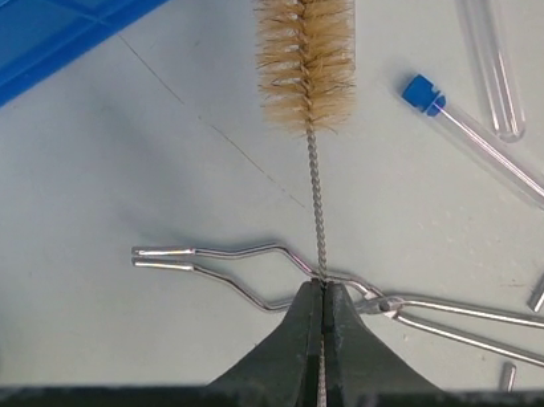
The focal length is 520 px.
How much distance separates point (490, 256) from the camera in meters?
0.235

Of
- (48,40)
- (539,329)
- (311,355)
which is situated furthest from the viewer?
(539,329)

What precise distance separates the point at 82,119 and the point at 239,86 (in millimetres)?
75

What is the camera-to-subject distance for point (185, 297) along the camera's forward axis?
26.1cm

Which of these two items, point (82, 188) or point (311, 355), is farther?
point (82, 188)

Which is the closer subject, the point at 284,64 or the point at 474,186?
the point at 284,64

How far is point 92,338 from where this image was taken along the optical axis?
0.272m

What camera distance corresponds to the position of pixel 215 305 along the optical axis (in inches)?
10.20

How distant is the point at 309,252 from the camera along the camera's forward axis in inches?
9.73

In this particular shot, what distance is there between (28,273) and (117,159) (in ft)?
0.247

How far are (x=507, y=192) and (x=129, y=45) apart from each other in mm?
184

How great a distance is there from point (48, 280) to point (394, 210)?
0.174 m

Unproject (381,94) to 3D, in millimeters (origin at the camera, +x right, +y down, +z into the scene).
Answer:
(49, -48, 230)

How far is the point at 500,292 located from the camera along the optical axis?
0.237 meters

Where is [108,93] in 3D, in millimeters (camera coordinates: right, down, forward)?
(-74, -50, 248)

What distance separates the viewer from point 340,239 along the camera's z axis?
0.801ft

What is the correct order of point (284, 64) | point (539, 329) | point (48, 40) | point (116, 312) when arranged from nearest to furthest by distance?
point (284, 64) → point (48, 40) → point (539, 329) → point (116, 312)

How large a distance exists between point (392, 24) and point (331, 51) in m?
0.115

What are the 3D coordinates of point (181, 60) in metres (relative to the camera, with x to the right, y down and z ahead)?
(-0.040, -0.064, 0.241)

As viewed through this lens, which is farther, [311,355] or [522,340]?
[522,340]

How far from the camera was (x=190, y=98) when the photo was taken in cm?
24.3

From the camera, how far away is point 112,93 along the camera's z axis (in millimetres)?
248

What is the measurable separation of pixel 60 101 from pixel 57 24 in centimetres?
5.2
